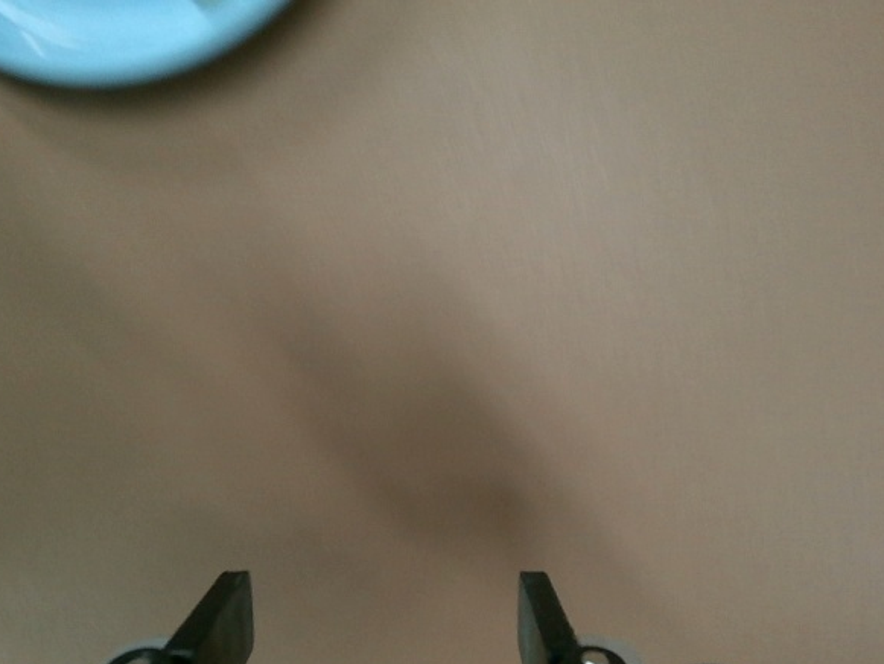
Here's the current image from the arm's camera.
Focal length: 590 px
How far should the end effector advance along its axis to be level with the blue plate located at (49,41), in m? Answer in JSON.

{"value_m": 0.049}

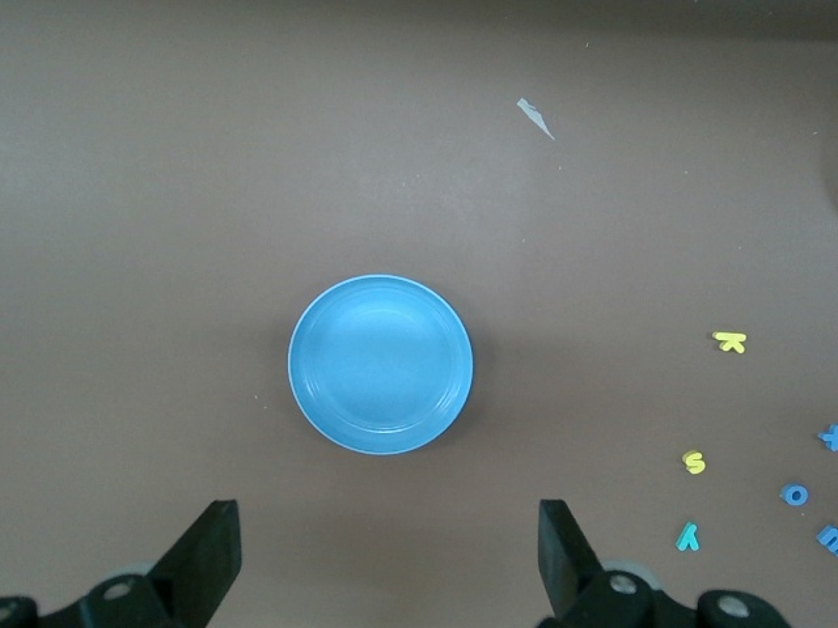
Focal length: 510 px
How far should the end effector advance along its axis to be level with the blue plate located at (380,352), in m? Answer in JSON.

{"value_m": 0.397}

